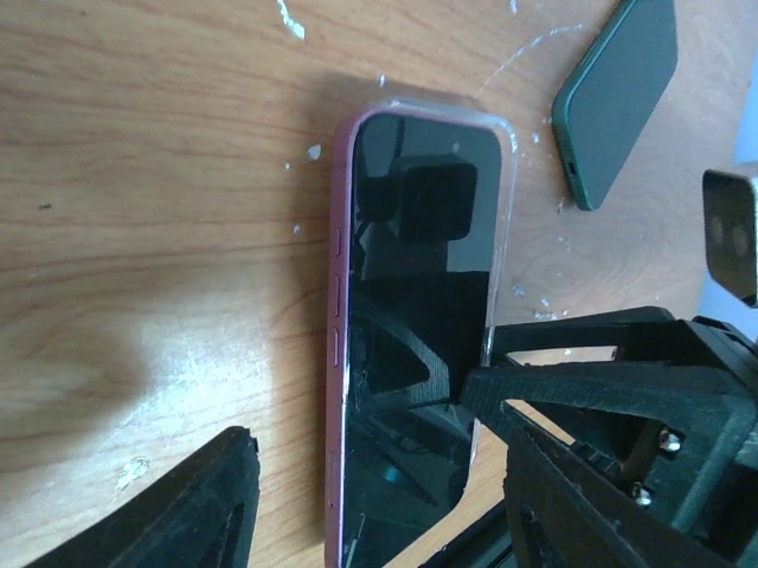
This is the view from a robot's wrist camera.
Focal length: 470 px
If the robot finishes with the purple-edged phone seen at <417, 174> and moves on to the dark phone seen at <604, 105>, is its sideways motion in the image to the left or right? right
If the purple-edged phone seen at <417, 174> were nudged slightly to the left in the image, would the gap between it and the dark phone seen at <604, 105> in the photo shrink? no
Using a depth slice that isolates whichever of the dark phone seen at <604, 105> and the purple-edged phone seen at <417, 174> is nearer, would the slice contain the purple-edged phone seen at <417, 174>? yes
